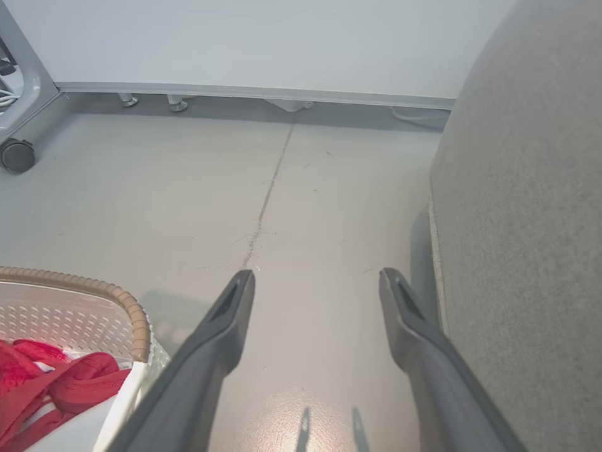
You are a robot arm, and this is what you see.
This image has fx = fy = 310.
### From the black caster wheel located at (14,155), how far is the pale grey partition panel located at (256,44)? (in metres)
0.459 metres

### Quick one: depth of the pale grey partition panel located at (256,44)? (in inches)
19.5 inches

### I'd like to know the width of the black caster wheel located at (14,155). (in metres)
0.061 metres

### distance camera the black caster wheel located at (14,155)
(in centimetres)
51.6 centimetres

